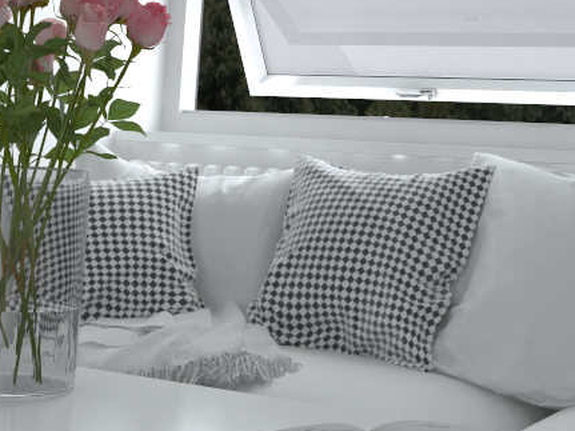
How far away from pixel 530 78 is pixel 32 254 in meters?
2.14

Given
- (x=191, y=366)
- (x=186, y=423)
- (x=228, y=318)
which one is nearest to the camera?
(x=186, y=423)

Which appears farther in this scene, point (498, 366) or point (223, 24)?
point (223, 24)

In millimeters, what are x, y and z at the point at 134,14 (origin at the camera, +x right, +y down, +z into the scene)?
(-211, -278, 1641)

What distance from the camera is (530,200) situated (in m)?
2.44

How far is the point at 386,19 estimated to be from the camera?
11.7 ft

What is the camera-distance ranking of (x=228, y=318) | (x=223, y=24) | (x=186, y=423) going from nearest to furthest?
(x=186, y=423) < (x=228, y=318) < (x=223, y=24)

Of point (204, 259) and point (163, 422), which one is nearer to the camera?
point (163, 422)

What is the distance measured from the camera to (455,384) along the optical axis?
7.54 feet

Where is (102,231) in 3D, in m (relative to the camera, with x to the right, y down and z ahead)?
(-0.40, 0.03, 2.65)

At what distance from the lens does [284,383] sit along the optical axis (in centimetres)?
218

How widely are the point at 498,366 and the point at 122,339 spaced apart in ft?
2.43

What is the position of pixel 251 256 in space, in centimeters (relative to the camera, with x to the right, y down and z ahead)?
(-8, 9, 277)

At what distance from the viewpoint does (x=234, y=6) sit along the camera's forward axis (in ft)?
12.4

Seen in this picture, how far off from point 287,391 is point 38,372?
62cm

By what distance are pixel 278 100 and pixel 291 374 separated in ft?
20.4

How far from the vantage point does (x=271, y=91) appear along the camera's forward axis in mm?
3882

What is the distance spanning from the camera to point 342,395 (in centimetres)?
212

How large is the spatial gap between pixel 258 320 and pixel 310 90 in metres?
1.35

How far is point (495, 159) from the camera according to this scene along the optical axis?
263 cm

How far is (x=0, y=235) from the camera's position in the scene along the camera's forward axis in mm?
1615

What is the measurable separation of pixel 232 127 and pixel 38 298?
192cm

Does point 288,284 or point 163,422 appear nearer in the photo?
point 163,422
